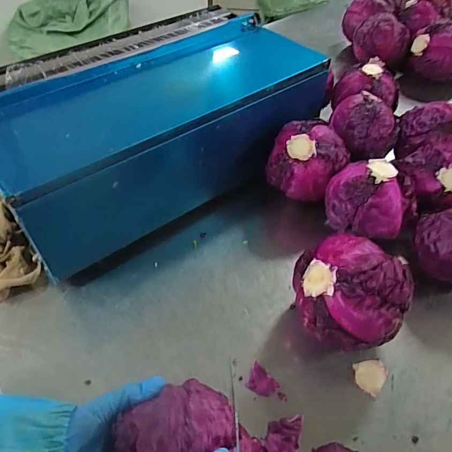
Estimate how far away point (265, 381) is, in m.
0.439
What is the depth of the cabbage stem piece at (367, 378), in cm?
44.4
